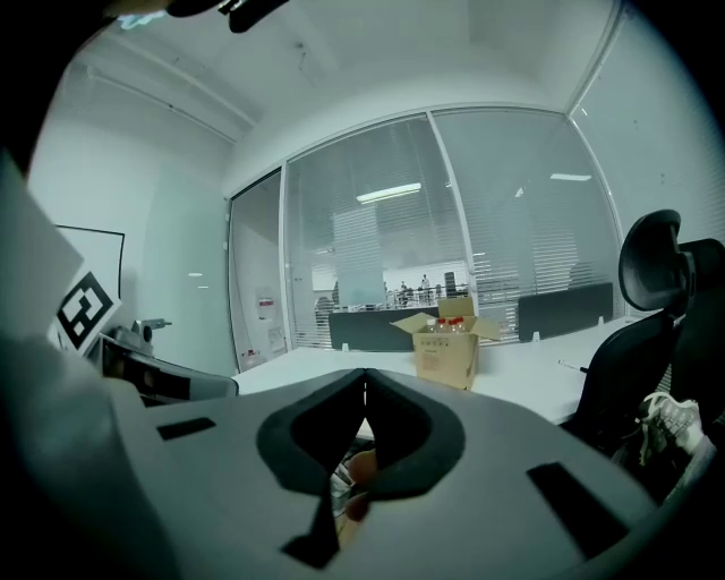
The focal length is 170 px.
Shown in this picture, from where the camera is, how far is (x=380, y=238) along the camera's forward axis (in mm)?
1039

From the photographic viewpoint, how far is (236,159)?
157.3 centimetres

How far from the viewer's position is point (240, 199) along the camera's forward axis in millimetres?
1643

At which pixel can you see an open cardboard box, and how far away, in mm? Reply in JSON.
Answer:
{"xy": [446, 358], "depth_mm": 495}

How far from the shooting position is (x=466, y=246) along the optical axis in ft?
2.748

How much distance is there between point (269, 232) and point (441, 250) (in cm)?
207.4

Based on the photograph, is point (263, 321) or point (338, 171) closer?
point (338, 171)

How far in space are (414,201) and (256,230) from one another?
80.06 inches

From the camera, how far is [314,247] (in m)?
1.188

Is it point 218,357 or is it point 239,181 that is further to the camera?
point 239,181

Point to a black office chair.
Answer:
(666,271)

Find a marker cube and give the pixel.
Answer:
[80, 313]

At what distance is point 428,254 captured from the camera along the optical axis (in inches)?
37.13

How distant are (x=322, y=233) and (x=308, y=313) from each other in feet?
1.909

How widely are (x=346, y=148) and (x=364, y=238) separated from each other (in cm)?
76.5

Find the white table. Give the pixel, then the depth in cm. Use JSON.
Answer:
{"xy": [314, 360], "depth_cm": 91.3}

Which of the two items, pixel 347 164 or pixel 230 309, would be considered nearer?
pixel 347 164

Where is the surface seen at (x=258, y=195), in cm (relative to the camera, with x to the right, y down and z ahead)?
(-118.1, -100.7, 161.5)

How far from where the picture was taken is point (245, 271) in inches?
80.94

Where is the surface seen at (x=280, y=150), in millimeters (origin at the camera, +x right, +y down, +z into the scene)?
(-821, -1328, 1322)

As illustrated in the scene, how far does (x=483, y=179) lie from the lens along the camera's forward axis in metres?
0.802
